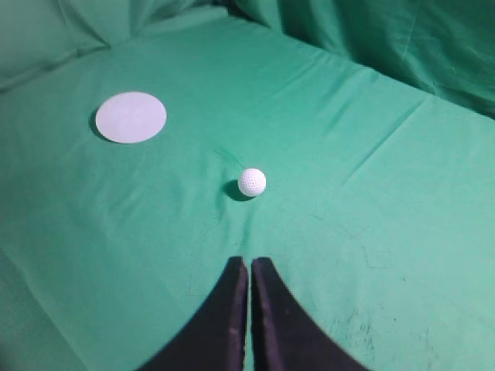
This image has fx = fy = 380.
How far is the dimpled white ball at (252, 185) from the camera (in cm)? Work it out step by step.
Actual size ≈ 4.0 cm
Edge pixels: (252, 168), (252, 196)
Size in pixels = 196 − 168 = 28 px
Distance from the camera = focal length × actual size / size in pixels = 380 × 4.0 / 28 = 54.3 cm
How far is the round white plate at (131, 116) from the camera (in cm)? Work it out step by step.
Actual size ≈ 12.2 cm
Edge pixels: (96, 117), (165, 117)
Size in pixels = 165 − 96 = 69 px
Distance from the camera = focal length × actual size / size in pixels = 380 × 12.2 / 69 = 67.2 cm
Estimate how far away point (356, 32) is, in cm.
77.3
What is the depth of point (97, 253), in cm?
49.2
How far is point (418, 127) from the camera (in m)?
0.629
